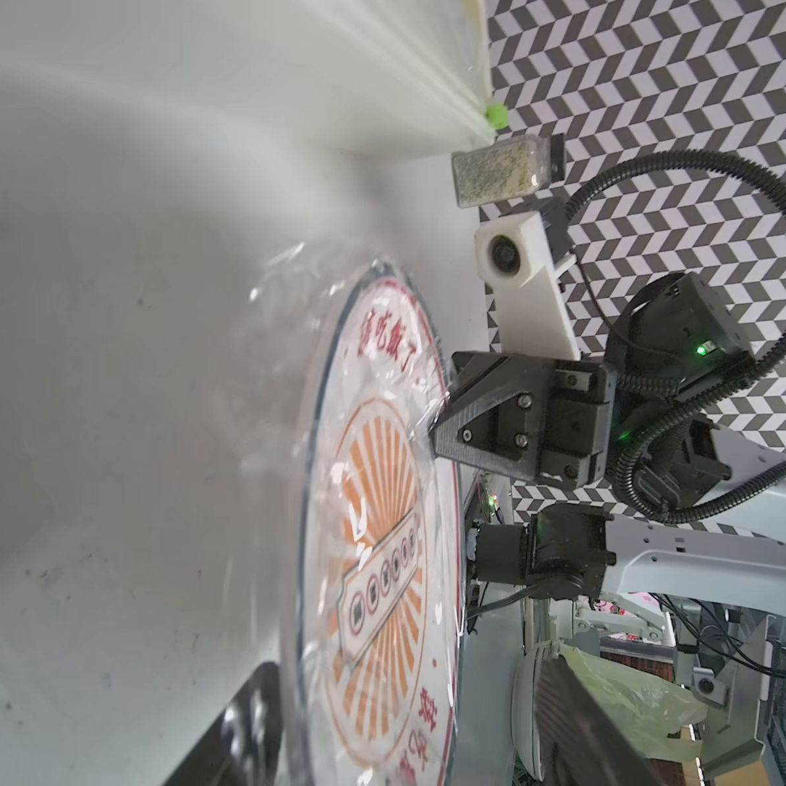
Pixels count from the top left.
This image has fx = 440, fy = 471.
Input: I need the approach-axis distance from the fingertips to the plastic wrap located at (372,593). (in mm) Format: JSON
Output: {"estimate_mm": 44}
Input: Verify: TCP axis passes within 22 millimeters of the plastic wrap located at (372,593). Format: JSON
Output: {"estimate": false}
